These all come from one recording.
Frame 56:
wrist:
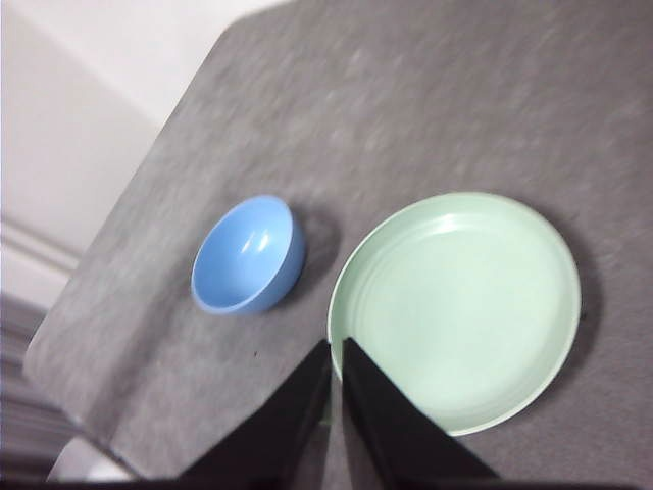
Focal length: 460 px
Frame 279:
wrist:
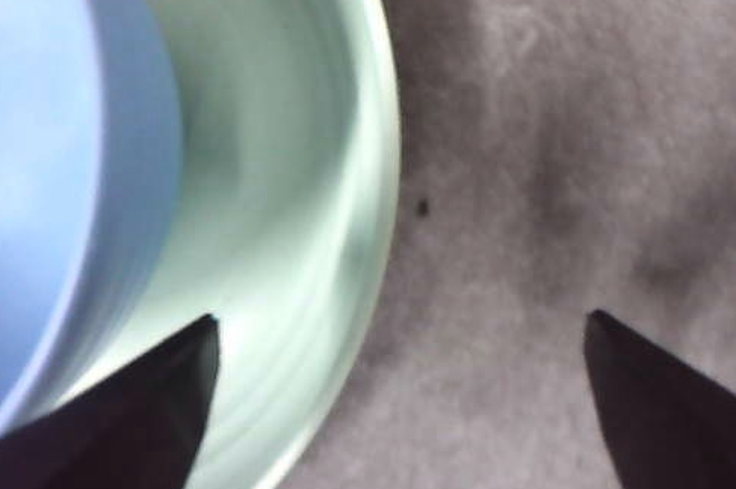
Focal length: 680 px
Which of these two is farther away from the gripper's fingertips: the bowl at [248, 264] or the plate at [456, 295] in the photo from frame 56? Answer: bowl
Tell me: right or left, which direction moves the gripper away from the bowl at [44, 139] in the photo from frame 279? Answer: right
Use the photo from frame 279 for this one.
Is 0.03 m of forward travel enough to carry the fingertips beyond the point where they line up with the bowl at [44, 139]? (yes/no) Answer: no
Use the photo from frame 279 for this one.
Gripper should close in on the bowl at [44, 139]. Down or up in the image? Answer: up
